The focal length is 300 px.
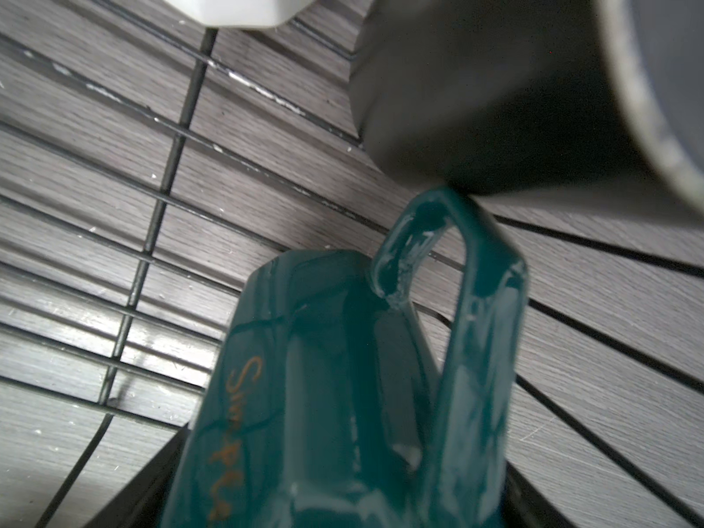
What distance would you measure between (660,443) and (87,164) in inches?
16.07

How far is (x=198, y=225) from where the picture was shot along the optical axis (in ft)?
0.447

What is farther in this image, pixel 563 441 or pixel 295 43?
pixel 563 441

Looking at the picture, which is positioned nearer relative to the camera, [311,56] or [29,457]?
[311,56]

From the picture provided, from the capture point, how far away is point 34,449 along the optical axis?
0.496ft

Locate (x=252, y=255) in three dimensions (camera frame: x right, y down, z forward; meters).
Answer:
(-0.051, -0.004, 0.146)

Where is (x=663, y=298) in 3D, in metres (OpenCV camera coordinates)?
(0.200, 0.021, 0.210)

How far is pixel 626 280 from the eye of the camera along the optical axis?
7.90 inches

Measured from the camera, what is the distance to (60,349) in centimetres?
13.4

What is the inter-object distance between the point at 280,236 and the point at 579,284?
0.183 meters

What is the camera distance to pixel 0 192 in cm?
11.6

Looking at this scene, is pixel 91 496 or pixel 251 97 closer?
pixel 251 97

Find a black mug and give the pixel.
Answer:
[495,91]

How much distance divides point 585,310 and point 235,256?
0.708 ft

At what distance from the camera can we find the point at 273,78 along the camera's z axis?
0.128 metres

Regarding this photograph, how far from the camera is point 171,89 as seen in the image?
0.120 meters

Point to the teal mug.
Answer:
[335,388]

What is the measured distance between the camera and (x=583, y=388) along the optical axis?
0.713ft

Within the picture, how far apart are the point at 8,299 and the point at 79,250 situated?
0.140ft
